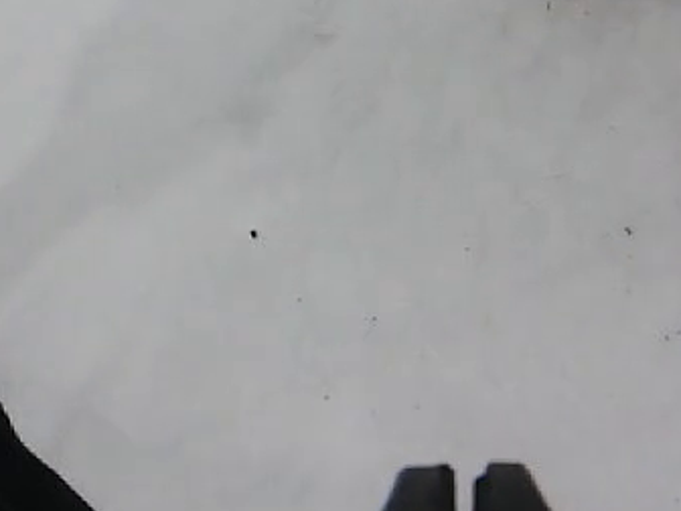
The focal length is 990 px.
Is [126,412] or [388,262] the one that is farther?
[126,412]

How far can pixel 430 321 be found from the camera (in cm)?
33.3

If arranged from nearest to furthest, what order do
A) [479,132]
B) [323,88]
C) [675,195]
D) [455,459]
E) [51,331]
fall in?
[455,459] → [675,195] → [479,132] → [323,88] → [51,331]

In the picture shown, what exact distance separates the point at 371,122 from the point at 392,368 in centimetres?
9.5

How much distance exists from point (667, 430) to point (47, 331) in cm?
27.2

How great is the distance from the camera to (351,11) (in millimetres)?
395

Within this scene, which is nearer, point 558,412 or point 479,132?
point 558,412

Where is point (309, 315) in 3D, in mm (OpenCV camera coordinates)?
(-11, 22, 363)

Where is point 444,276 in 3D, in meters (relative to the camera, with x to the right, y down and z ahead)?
(0.035, 0.007, 0.335)

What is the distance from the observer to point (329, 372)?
13.81 inches

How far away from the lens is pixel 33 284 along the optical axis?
0.456 meters

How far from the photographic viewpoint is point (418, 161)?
0.355 m

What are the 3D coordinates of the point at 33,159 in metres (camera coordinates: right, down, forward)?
(-0.141, -0.045, 0.482)

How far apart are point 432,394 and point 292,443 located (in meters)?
0.057

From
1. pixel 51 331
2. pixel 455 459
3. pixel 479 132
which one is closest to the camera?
pixel 455 459

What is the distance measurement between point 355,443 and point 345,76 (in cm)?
14.1

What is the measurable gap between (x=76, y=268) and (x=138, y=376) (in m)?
0.067

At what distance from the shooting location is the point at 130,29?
0.469 m

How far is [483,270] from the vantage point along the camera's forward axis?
0.327 metres

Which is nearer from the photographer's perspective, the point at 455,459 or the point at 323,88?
the point at 455,459

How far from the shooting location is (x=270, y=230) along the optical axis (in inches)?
15.19

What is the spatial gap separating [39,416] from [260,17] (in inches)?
7.40

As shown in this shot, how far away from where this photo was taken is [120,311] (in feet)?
1.377
